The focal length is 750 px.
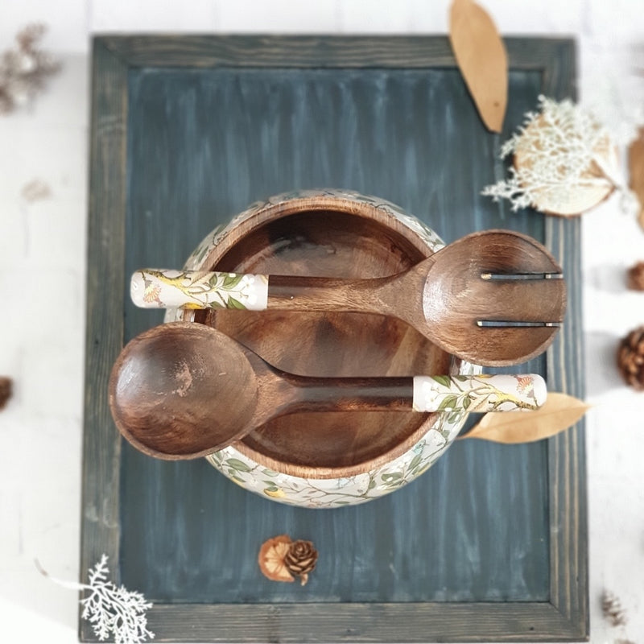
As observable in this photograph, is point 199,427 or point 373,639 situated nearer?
point 199,427

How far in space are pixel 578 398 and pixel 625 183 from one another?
25 centimetres

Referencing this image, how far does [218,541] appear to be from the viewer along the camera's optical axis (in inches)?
27.7

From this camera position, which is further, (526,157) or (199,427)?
(526,157)

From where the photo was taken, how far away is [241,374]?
0.55m

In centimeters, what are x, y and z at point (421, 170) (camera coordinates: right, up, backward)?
(10, 15, -73)

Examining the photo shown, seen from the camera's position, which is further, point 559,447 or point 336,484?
point 559,447

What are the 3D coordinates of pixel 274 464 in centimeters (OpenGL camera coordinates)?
(-4, -11, -56)

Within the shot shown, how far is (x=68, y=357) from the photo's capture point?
2.62 feet

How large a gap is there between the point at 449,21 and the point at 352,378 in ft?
1.41

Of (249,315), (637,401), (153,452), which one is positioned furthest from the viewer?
(637,401)

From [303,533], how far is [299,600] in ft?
0.20

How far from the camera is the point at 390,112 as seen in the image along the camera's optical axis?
0.74 meters

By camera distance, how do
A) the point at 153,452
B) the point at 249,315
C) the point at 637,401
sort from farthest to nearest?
the point at 637,401 → the point at 249,315 → the point at 153,452

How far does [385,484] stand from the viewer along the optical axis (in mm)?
589

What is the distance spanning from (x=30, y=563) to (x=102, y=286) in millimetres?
309

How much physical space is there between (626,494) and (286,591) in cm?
38

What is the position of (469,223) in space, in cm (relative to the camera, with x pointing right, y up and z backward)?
(14, 10, -73)

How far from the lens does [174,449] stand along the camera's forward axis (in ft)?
1.79

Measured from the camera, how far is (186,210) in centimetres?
73

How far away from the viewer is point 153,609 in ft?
2.26

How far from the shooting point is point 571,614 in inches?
27.3

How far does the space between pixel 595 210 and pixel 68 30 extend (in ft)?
2.00
